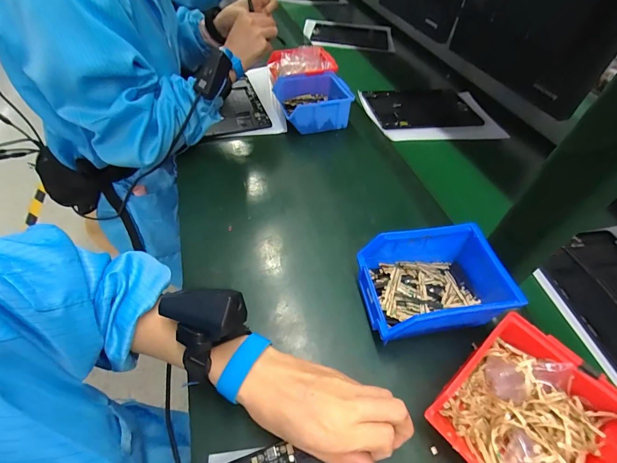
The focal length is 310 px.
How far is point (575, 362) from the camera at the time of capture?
10.90 inches

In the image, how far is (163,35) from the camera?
49.7cm

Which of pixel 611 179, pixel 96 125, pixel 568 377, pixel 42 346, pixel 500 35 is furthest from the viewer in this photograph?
pixel 500 35

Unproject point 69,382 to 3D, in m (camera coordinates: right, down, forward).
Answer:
(-0.174, 0.110, 0.226)

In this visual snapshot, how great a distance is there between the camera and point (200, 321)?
0.804ft

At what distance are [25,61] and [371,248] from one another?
0.477 m

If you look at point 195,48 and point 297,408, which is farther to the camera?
point 195,48

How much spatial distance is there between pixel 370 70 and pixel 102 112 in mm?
814

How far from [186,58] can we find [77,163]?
0.316 meters

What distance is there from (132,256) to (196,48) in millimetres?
530

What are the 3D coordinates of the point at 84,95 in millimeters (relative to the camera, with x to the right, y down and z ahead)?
(-295, -178, 409)

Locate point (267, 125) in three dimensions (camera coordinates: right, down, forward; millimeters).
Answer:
(-79, -205, 606)

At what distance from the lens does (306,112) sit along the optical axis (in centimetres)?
55.3

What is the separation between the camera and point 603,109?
0.230 metres

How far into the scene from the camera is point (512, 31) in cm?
64.0

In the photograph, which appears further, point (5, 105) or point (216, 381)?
point (5, 105)

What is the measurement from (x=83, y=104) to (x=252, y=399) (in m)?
0.436

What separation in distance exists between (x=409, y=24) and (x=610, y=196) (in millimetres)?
873

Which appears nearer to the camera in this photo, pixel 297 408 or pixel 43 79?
pixel 297 408

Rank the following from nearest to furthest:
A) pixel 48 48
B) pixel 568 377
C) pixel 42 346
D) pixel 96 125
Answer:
1. pixel 42 346
2. pixel 568 377
3. pixel 48 48
4. pixel 96 125

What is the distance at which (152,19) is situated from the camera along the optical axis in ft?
1.528

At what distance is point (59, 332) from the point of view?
220 millimetres

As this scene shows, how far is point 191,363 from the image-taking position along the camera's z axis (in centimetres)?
26.4
